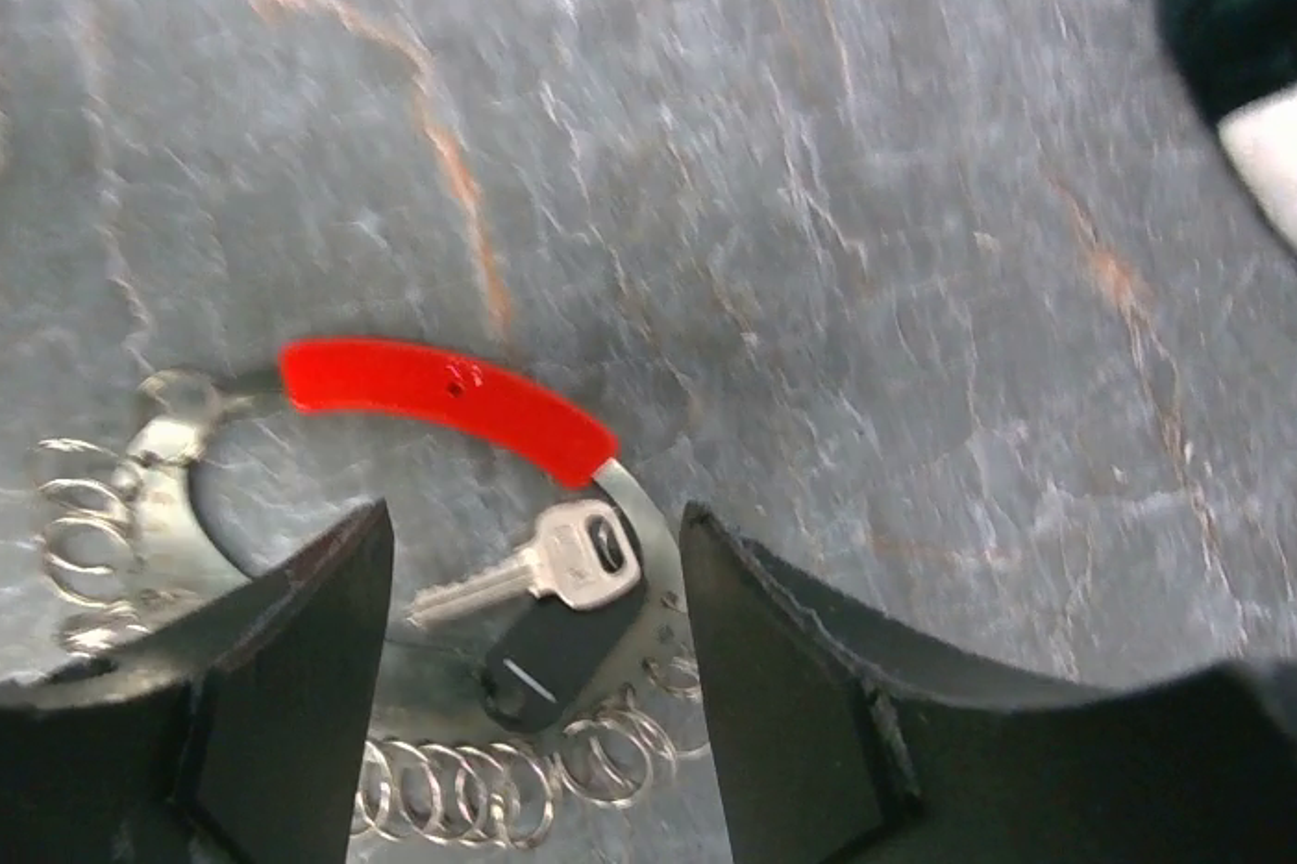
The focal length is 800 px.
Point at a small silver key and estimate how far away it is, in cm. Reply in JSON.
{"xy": [578, 563], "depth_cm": 19.2}
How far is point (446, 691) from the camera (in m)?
0.188
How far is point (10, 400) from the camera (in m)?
0.184
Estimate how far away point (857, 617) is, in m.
0.090
